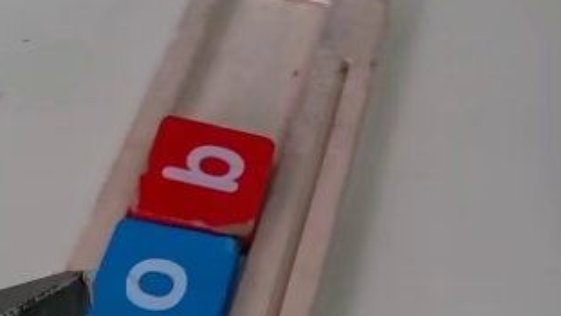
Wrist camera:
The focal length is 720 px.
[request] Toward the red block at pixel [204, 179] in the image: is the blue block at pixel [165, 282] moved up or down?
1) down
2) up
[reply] 2
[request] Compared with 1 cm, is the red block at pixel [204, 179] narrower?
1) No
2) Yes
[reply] 1
